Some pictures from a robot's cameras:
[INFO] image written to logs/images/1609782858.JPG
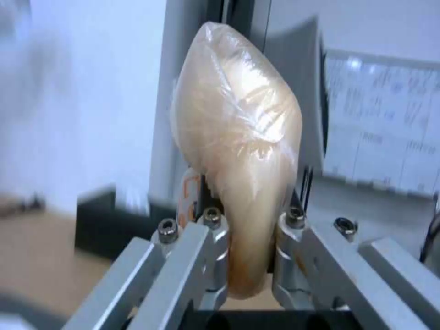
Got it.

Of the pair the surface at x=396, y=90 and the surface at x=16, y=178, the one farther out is the surface at x=396, y=90.
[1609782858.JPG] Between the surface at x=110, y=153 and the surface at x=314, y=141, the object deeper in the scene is the surface at x=314, y=141.
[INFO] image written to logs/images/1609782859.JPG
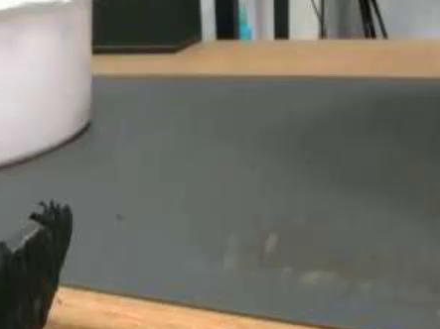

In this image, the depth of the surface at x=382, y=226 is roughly 1 ft.
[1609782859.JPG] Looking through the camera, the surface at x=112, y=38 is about 3 ft away.
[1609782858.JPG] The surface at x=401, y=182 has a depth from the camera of 8 ft.
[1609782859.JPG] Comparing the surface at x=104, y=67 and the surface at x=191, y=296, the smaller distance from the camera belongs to the surface at x=191, y=296.
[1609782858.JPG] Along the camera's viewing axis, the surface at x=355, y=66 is 8 ft out.
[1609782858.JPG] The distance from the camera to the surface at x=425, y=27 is 7 ft.
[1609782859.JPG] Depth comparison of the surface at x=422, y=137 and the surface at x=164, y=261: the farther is the surface at x=422, y=137.
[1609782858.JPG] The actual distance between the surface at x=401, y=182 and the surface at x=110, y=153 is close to 9 ft.
